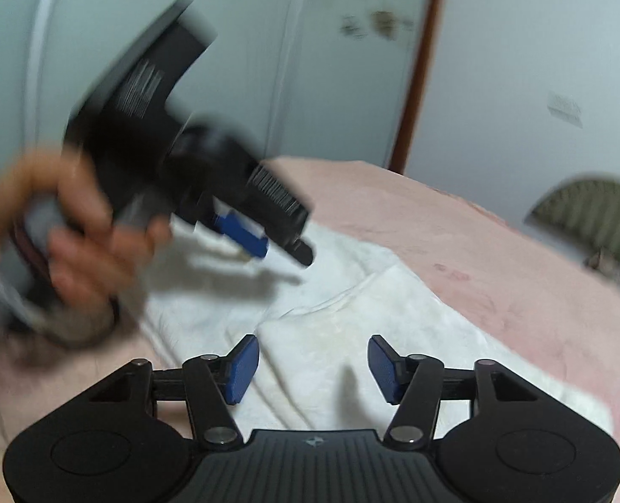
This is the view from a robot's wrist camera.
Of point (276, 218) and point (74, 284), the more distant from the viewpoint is point (276, 218).
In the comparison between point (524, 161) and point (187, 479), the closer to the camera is point (187, 479).
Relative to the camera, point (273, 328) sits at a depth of 7.6 in.
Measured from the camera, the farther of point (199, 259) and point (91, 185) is point (199, 259).
